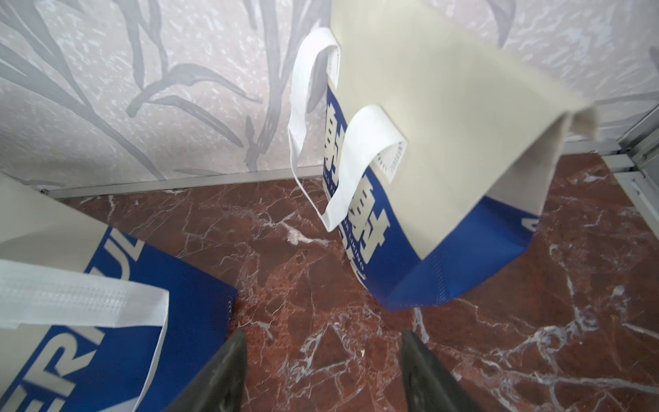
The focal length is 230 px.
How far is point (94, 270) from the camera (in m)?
0.156
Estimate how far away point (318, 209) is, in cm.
36.3
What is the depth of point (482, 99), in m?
0.071
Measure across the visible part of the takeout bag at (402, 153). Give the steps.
True size ~ 19.6 cm
Edges: (291, 86), (533, 232)
Apparent size = sqrt((533 - 291)**2 + (232 - 86)**2) = 283 px
